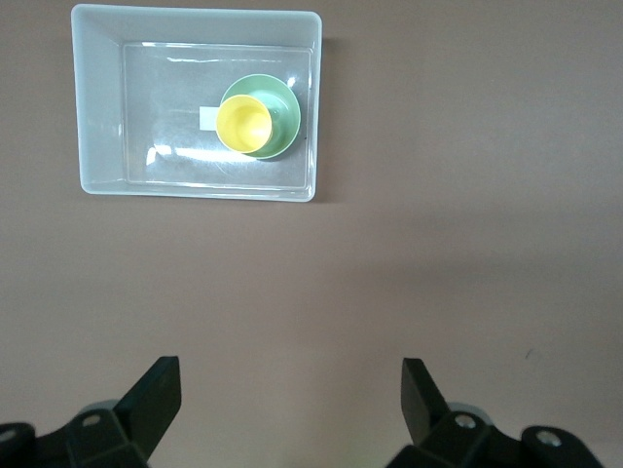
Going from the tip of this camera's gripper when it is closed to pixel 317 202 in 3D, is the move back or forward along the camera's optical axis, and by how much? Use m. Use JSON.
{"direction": "forward", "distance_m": 0.442}

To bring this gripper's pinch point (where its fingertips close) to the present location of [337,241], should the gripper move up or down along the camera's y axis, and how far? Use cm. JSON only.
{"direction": "up", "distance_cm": 5.7}

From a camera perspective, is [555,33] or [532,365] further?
[532,365]

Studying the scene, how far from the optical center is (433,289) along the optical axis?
2.054 feet

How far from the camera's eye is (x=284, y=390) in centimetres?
65.7

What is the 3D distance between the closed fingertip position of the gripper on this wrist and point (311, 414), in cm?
55.8

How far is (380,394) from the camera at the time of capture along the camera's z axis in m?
0.656

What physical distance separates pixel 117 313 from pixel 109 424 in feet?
1.993

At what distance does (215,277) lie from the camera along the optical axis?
626 millimetres

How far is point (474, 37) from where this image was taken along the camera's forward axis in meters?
0.565

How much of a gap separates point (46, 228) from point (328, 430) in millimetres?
590

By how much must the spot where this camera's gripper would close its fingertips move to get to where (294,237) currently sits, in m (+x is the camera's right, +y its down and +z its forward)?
(-0.022, -0.064, 0.451)

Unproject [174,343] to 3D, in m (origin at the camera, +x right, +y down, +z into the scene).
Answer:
(-0.240, 0.181, 0.645)

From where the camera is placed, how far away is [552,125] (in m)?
0.584

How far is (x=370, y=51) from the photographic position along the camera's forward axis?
1.871ft

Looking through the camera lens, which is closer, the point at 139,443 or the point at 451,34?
the point at 139,443

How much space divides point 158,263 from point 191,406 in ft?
0.854

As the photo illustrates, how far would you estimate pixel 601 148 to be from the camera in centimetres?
58.9

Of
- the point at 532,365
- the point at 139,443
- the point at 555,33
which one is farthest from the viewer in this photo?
the point at 532,365

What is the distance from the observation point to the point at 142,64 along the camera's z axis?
576mm

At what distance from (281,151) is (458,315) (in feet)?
1.297

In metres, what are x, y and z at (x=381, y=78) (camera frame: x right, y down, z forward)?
(0.102, -0.245, 0.576)

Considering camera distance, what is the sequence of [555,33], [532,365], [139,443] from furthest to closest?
[532,365] → [555,33] → [139,443]

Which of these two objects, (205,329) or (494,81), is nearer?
(494,81)

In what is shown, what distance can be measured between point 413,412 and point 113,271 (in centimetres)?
61.7

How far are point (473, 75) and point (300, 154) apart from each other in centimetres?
29.2

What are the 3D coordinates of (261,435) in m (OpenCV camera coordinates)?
(-0.095, 0.352, 0.670)
